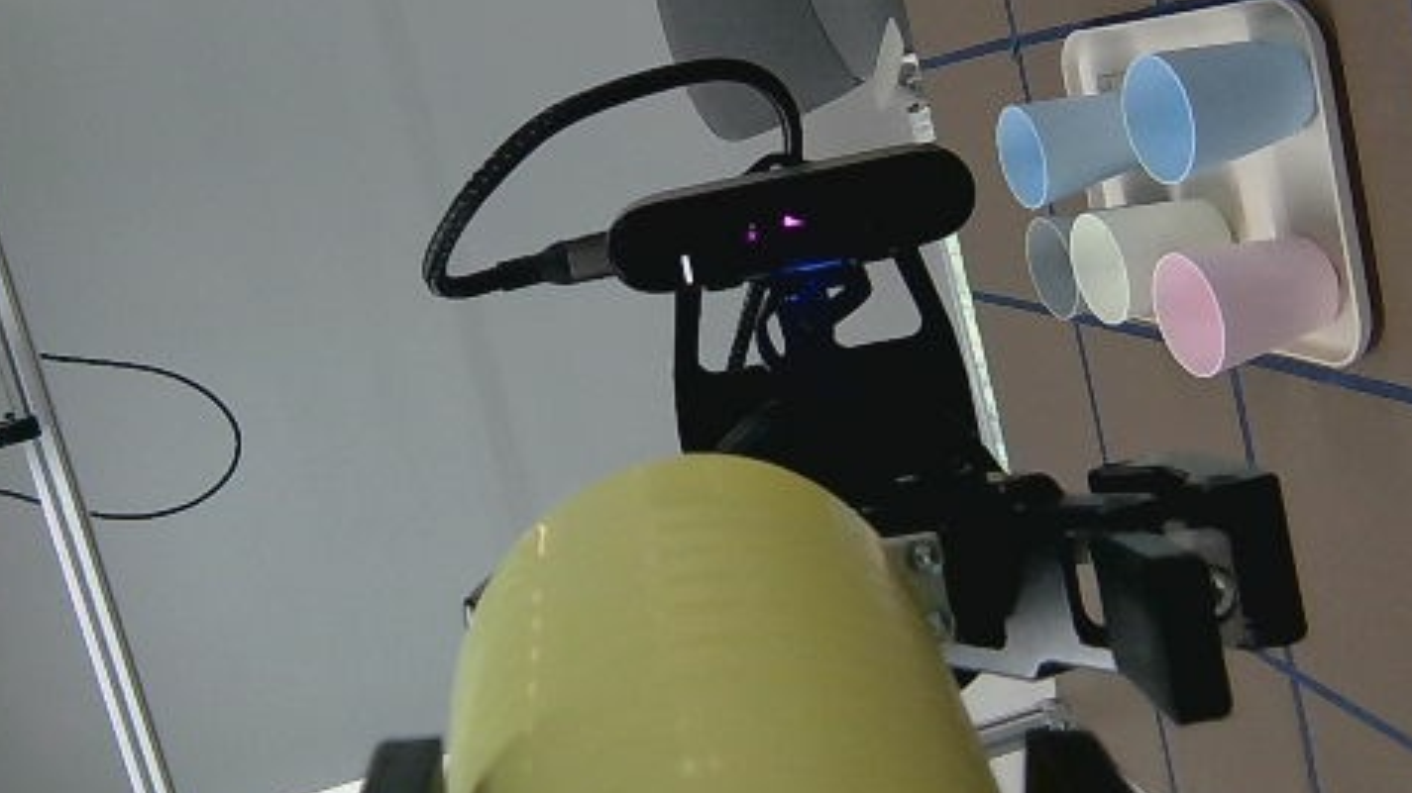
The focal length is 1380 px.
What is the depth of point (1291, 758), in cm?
101.3
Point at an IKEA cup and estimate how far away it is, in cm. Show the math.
Pixel: (1119, 245)
Edges: (1074, 273), (1228, 243)
Apparent span = √((1228 - 1074)² + (273 - 243)²) = 157 px
Real span ≈ 10.1 cm
Distance from the camera = focal length × real span / apparent span = 1380 × 10.1 / 157 = 88.8 cm
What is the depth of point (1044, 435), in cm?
132.3
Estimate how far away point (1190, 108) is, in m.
0.757
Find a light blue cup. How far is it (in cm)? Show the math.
Pixel: (1059, 147)
Edges: (1048, 102), (1078, 192)
Apparent span = √((1078 - 1048)² + (192 - 102)²) = 95 px
Real span ≈ 6.7 cm
Distance from the camera = focal length × real span / apparent span = 1380 × 6.7 / 95 = 97.3 cm
